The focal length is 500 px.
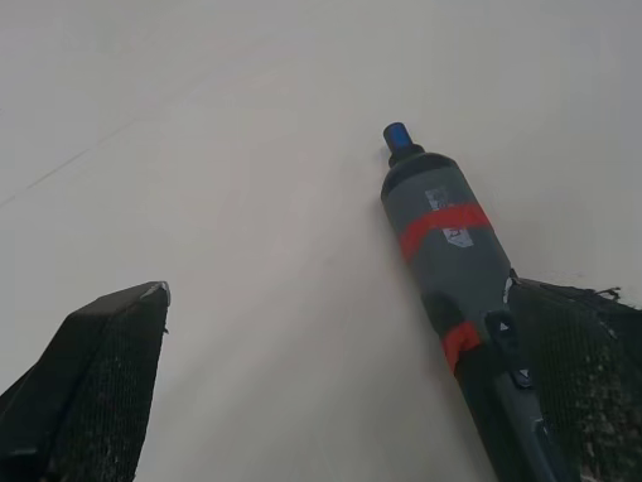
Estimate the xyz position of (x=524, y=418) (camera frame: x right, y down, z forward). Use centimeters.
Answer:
(5.4, 4.8, 13.5)

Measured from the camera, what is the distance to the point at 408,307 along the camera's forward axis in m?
0.19

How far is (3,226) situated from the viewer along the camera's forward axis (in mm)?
242

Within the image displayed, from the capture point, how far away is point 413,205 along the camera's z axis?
182 mm

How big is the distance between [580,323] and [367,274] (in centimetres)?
11.8

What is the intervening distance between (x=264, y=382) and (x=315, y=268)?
0.05m

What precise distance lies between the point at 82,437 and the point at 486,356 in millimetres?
117

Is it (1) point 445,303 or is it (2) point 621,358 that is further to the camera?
(1) point 445,303

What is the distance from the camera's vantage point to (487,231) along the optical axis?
0.17m

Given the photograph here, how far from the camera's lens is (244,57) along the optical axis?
27.5 cm

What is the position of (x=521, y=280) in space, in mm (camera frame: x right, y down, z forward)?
(41, 8, 103)

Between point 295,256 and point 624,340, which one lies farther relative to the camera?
point 295,256

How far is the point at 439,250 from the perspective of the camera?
0.559 ft

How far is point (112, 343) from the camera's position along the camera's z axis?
72 millimetres

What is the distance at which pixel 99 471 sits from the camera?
0.214 ft

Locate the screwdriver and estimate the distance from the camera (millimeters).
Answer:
(449, 244), 170 millimeters

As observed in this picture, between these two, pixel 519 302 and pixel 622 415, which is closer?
pixel 622 415

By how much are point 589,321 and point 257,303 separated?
0.13 metres
